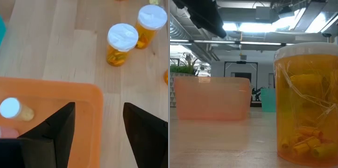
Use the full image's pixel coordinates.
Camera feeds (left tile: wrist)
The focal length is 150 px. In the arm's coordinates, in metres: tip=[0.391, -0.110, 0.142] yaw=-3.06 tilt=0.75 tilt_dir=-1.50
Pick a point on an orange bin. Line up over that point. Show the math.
Orange bin: pixel (93, 100)
Where the gripper would land: (90, 133)
Offset right in the picture ≈ 0.005 m
Offset up in the picture ≈ 0.052 m
Picture right, in the arm's axes = (cos(yaw), sin(yaw)) = (cos(-3.06), sin(-3.06)) = (-0.997, -0.082)
Picture up, in the arm's axes = (-sin(yaw), cos(yaw)) = (0.082, -0.997)
Move = offset right × picture right + offset up × picture up = 0.005 × (-0.997, -0.082) + 0.052 × (0.082, -0.997) = (-0.001, -0.052) m
Goal = tip + move = (0.391, -0.110) + (-0.001, -0.052) = (0.390, -0.162) m
Length of the move = √((-0.001)² + (-0.052)²) = 0.052 m
Lined up before moving (within 0.02 m)? 0.052 ≥ 0.02, so no
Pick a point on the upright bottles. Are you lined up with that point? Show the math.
Upright bottles: pixel (122, 44)
Where the gripper would land: (90, 133)
Offset right in the picture ≈ 0.046 m
Offset up in the picture ≈ 0.119 m
Picture right, in the arm's axes = (cos(yaw), sin(yaw)) = (cos(-3.06), sin(-3.06)) = (-0.997, -0.082)
Picture up, in the arm's axes = (-sin(yaw), cos(yaw)) = (0.082, -0.997)
Move = offset right × picture right + offset up × picture up = 0.046 × (-0.997, -0.082) + 0.119 × (0.082, -0.997) = (-0.036, -0.122) m
Goal = tip + move = (0.391, -0.110) + (-0.036, -0.122) = (0.355, -0.232) m
Length of the move = √((-0.036)² + (-0.122)²) = 0.127 m
Lined up (within 0.02 m)? 0.127 ≥ 0.02, so no
